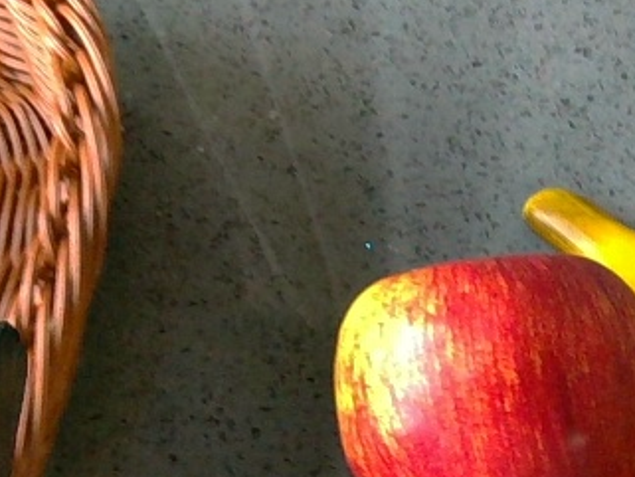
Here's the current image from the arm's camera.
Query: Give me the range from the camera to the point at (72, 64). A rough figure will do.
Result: around 0.20 m
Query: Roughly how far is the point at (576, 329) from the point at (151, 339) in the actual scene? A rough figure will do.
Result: around 0.13 m
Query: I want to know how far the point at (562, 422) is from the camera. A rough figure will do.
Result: around 0.16 m
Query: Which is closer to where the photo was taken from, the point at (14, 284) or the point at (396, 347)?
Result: the point at (396, 347)
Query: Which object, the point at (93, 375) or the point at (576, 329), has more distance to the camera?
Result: the point at (93, 375)
